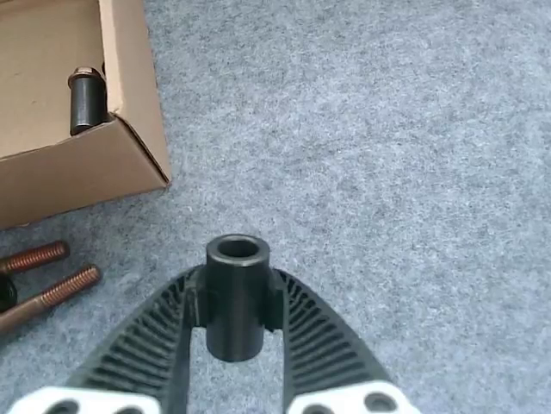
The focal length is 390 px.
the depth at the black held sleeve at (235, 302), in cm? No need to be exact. 11
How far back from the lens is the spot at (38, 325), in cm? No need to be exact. 18
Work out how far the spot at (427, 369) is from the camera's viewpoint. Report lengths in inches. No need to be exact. 6
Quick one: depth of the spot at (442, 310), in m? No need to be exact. 0.17
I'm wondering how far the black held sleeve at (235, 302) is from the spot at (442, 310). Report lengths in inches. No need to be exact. 4
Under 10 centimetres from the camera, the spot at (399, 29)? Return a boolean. False
